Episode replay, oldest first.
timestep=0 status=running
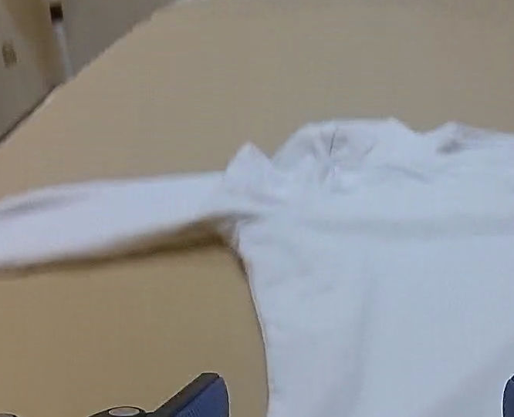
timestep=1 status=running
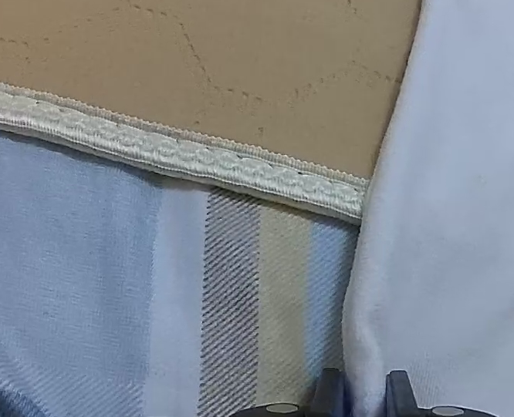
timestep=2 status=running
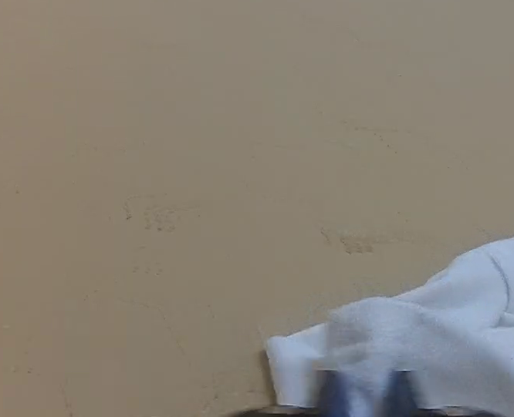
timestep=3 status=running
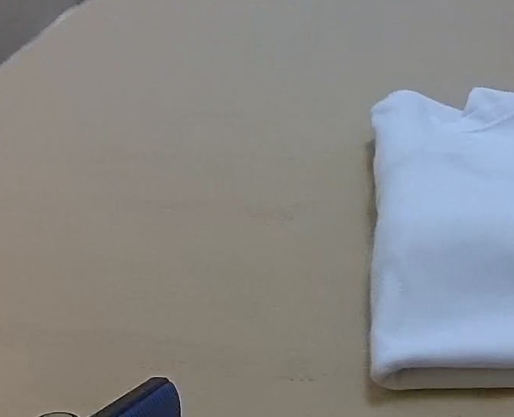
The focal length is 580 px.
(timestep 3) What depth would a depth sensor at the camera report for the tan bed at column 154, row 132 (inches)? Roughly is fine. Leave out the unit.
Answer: 22
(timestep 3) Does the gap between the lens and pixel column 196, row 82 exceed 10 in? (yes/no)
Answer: yes
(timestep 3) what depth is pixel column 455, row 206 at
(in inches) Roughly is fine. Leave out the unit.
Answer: 14
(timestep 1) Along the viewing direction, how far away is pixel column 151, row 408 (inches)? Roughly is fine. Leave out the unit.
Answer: 6
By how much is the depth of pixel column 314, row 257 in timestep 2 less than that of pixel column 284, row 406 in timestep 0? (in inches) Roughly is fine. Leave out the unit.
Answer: 3
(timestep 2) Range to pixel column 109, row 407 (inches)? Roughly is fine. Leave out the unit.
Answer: 8
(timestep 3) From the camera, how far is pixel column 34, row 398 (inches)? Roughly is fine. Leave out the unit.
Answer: 12
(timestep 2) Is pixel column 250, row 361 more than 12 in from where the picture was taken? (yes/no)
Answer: no
